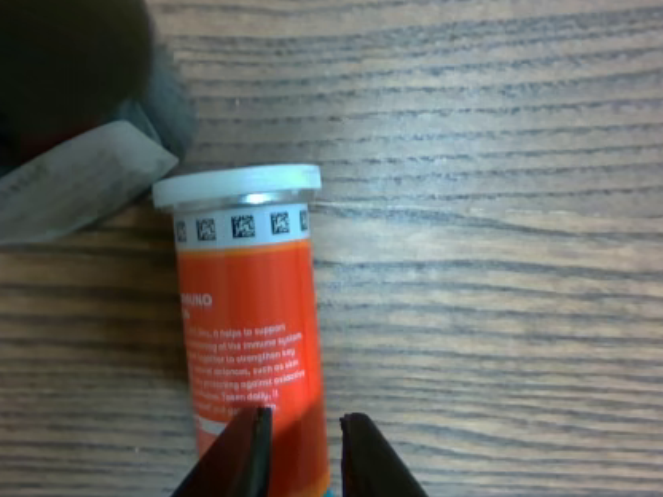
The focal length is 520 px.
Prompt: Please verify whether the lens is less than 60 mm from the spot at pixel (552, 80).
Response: No.

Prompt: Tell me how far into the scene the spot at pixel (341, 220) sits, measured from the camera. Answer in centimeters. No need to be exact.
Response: About 13 cm.

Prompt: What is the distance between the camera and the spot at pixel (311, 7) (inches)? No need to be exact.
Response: About 5 in.

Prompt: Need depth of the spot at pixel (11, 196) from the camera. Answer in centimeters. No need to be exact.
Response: About 7 cm.

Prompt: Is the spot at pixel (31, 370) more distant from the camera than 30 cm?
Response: No.

